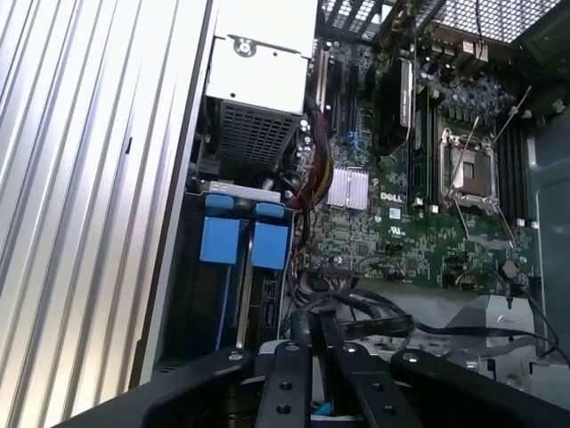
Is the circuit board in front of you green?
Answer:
Yes, the circuit board is green.
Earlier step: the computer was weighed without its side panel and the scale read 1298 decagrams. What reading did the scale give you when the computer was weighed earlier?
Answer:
The scale read 1298 decagrams.
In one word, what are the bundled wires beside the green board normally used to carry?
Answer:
Electricity
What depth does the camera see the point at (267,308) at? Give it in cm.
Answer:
21.1 cm.
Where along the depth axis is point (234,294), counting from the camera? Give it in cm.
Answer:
22.6 cm, roughly.
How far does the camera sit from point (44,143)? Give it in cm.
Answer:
Close to 34.4 cm.
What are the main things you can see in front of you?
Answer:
Computer motherboard, metal box, cables, blue plastic tabs, ridged metal surface
